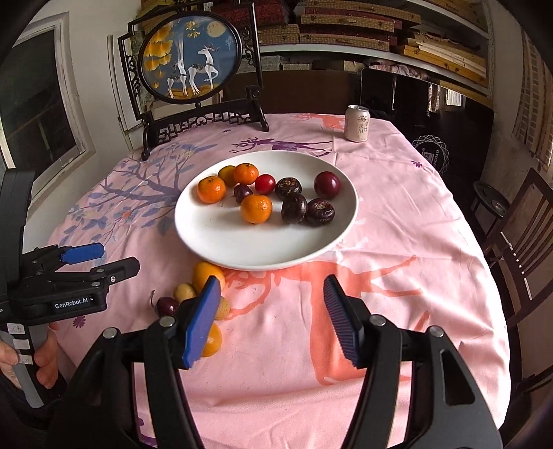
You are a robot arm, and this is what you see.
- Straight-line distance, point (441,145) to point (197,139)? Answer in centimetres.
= 129.0
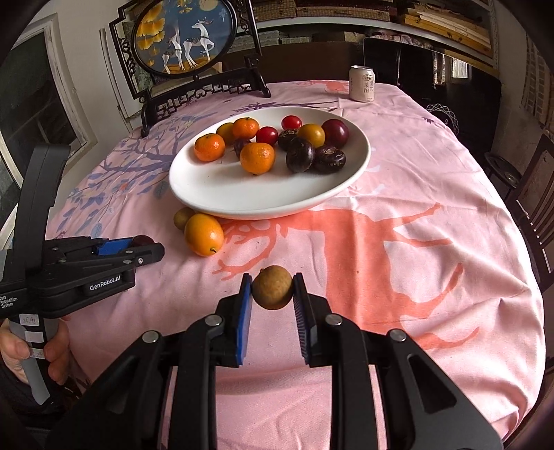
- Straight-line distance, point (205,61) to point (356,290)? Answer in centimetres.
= 65.0
